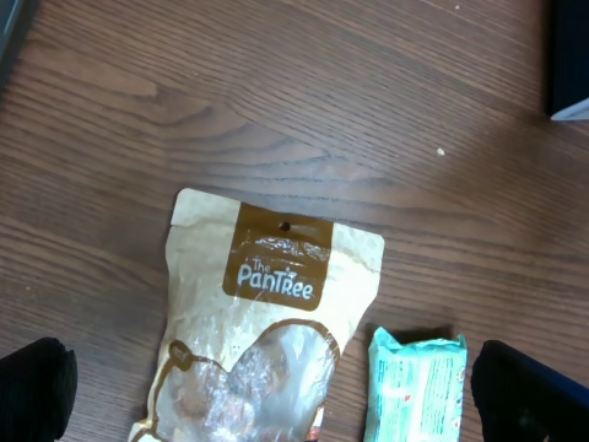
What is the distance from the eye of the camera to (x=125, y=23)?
267 mm

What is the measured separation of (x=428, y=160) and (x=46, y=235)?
289mm

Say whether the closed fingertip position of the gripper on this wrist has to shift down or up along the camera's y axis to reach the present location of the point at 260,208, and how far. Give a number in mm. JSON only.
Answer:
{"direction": "up", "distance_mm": 43}

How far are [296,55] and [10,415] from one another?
27.9cm

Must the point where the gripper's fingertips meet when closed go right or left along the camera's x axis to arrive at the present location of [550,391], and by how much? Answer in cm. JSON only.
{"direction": "right", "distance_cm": 5.4}

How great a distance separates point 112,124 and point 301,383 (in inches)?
8.93

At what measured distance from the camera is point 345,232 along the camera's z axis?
29.5 cm

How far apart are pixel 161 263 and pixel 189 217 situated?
0.042 metres

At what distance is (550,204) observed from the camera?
345 millimetres

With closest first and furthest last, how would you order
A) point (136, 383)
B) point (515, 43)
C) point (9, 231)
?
1. point (9, 231)
2. point (136, 383)
3. point (515, 43)

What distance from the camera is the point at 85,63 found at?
26.3 cm

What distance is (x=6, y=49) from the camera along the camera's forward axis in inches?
9.25

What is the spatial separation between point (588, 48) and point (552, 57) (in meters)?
0.047

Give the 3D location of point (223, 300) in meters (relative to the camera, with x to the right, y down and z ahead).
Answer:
(-0.047, 0.052, 0.260)

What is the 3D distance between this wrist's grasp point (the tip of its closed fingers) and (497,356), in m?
0.053

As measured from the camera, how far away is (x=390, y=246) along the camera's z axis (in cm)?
31.8

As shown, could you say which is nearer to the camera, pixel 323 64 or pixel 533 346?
pixel 323 64

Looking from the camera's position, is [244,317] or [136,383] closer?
[244,317]

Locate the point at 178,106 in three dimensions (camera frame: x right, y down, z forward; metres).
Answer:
(-0.083, -0.082, 0.278)

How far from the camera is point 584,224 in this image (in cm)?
35.3

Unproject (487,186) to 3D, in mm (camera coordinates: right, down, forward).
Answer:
(154, -28, 332)

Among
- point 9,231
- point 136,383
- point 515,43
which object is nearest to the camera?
point 9,231

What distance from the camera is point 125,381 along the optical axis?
0.282 metres

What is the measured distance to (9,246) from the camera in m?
0.259

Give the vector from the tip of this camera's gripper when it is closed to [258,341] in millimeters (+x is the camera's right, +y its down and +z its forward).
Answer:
(-16, 47, 170)

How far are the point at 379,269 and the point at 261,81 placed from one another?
6.41 inches

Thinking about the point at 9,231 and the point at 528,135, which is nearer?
the point at 9,231
